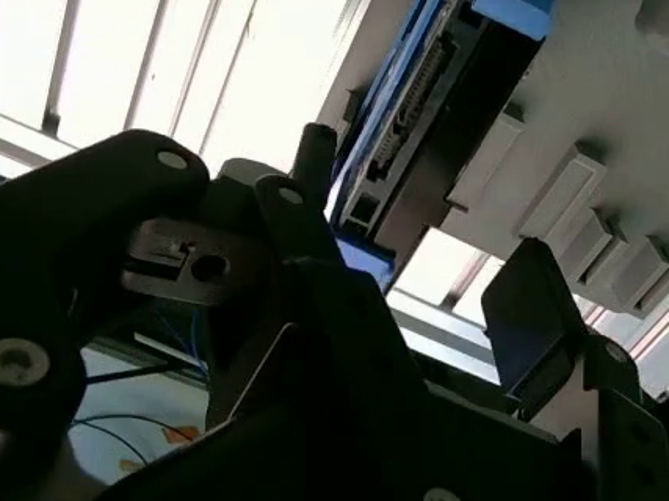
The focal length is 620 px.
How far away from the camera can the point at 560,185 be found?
0.982ft

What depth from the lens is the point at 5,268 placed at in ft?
0.25

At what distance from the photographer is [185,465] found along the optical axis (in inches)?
2.61

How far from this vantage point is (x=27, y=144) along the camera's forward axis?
13.50 inches

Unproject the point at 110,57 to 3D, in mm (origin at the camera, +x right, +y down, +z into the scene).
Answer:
(-110, -95, 312)

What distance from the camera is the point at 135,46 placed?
12.12 inches

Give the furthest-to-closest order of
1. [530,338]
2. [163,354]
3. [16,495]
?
1. [163,354]
2. [530,338]
3. [16,495]

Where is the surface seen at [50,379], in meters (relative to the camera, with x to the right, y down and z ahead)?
(-0.029, 0.013, 0.065)

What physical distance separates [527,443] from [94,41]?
296 mm

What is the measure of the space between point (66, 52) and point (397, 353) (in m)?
0.29

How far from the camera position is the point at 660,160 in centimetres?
29.4

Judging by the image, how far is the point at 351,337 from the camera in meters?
0.08

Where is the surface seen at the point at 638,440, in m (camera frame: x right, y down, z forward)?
(0.044, 0.027, 0.085)

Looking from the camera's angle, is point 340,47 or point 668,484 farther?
point 340,47

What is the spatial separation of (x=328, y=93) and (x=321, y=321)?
241 mm

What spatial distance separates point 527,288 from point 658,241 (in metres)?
0.22

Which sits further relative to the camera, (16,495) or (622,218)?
(622,218)

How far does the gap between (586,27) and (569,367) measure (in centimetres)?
20.6

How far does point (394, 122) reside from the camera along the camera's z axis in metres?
0.15

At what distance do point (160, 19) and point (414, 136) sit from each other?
19.7cm

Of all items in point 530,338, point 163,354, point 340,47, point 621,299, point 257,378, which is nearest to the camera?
point 257,378

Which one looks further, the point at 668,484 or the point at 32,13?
the point at 32,13

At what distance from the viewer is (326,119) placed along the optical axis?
0.31 meters
